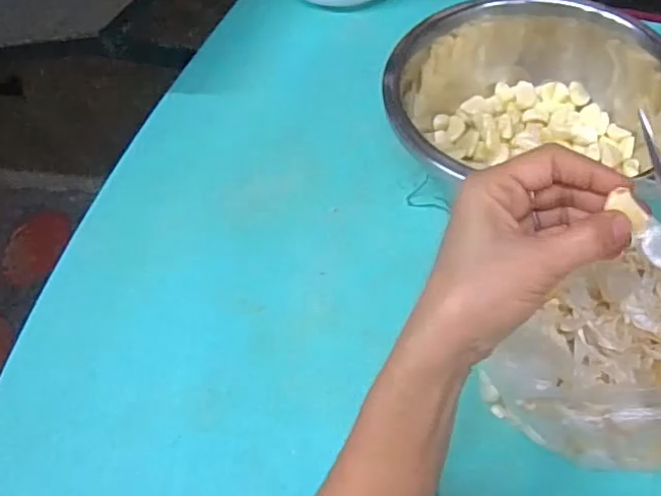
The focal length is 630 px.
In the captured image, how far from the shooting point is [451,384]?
291 millimetres

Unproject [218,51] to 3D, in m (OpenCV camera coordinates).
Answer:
(-0.150, -0.245, 0.755)

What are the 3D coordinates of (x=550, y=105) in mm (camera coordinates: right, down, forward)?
(216, -148, 592)

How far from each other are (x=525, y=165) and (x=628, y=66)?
26.9cm

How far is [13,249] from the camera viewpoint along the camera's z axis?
1.65 m

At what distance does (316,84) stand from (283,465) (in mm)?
420

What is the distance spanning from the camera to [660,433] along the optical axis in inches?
13.32

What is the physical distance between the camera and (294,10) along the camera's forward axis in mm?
787

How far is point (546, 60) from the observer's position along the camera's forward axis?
483 mm

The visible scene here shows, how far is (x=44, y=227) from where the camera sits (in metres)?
1.71

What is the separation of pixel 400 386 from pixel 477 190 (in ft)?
0.33

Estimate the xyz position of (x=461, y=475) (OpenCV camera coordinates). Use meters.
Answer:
(0.090, 0.162, 0.418)

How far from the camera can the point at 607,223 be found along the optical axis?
0.879 feet

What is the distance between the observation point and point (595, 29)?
0.46 metres

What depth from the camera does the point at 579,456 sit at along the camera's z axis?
1.198ft
